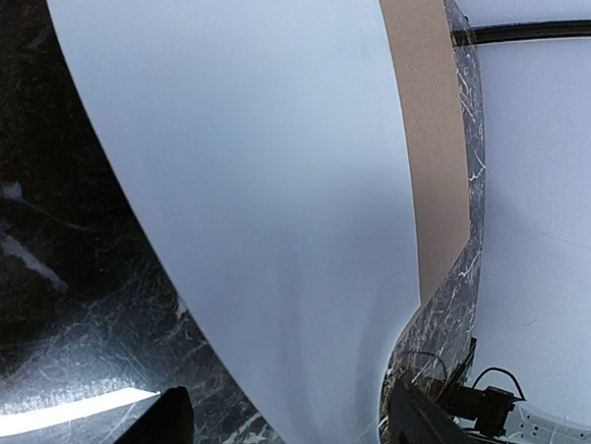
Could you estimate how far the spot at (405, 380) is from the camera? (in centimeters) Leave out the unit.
37.5
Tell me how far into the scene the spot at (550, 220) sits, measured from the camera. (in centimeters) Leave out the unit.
61.8
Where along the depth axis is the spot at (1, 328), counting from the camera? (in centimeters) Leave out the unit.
8.8
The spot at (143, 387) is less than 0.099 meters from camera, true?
no
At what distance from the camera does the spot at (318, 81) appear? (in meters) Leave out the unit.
0.208
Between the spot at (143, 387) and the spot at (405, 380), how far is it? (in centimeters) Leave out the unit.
33.3
